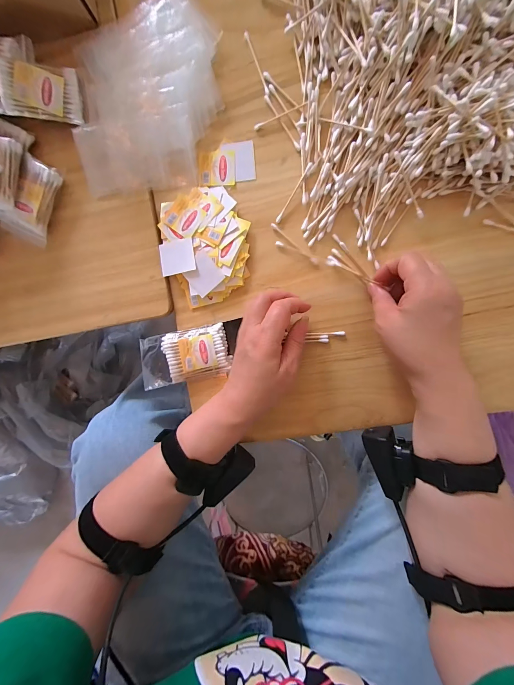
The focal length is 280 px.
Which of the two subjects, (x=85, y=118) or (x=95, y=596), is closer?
(x=95, y=596)

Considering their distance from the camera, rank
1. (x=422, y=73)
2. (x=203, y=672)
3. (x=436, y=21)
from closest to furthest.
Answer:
(x=203, y=672)
(x=436, y=21)
(x=422, y=73)

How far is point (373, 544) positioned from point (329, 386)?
0.675ft

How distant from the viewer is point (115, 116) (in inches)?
12.20

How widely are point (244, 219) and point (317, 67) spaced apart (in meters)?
0.176

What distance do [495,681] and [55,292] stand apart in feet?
1.796

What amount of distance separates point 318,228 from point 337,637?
0.487 metres

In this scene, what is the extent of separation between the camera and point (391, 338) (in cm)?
26.6

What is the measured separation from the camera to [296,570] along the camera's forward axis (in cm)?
44.9

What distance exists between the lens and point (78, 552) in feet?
0.867

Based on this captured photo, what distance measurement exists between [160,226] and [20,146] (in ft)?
0.584

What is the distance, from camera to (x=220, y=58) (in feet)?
1.022

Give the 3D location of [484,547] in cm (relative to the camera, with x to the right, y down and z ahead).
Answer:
(19.3, 17.5, 23.5)

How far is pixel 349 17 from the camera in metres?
0.275

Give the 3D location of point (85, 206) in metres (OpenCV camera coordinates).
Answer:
(-0.212, -0.168, 0.342)

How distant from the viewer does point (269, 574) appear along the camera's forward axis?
0.447 metres

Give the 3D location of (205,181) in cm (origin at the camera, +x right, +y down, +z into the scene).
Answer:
(-6.1, -19.0, 32.6)

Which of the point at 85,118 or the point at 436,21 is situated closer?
the point at 436,21

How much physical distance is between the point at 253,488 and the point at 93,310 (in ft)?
2.733

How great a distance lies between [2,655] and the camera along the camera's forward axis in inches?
7.40

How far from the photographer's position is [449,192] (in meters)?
0.296

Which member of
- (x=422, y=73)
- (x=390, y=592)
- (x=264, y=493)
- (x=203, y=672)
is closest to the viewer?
(x=203, y=672)

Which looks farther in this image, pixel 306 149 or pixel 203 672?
pixel 306 149
